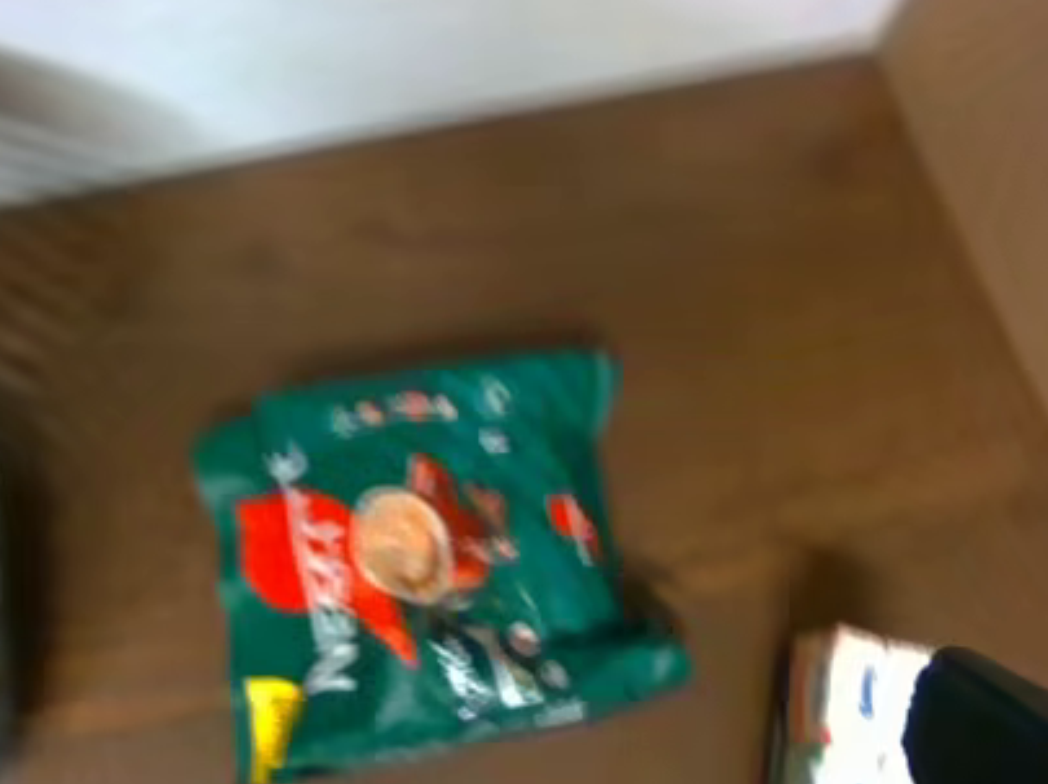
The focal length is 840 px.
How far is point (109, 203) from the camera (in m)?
0.569
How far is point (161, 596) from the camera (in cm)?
47.9
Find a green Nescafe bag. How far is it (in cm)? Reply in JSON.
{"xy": [433, 632], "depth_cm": 38.8}
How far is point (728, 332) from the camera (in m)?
0.527
